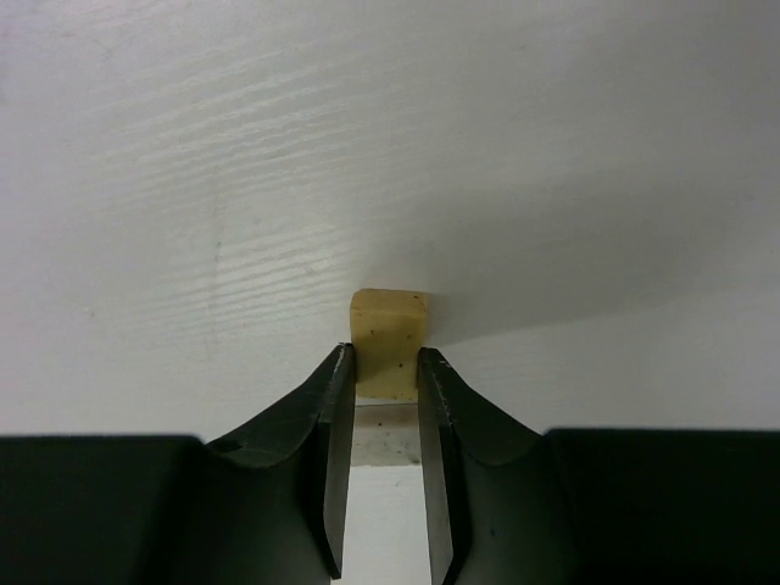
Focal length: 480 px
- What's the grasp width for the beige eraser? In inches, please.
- 0.8 inches
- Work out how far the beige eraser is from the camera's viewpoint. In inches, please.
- 5.4 inches
